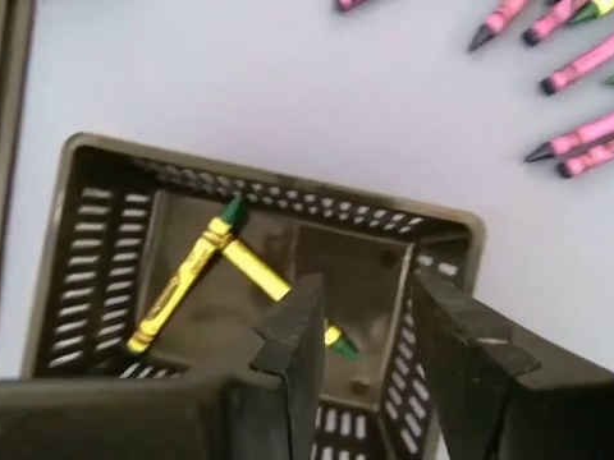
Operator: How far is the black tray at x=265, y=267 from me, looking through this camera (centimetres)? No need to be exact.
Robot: Looking through the camera, the black tray at x=265, y=267 is about 20cm away.
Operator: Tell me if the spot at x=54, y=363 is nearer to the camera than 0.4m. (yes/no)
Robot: yes
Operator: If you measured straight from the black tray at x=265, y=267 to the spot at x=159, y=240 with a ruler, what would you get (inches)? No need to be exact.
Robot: Taking depth into account, the black tray at x=265, y=267 and the spot at x=159, y=240 are 2in apart.
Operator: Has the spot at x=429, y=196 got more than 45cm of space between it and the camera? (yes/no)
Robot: no
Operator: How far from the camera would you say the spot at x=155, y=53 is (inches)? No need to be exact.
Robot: Measured from the camera, the spot at x=155, y=53 is 8in away.
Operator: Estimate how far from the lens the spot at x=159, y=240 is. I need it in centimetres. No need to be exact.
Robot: Looking through the camera, the spot at x=159, y=240 is about 21cm away.
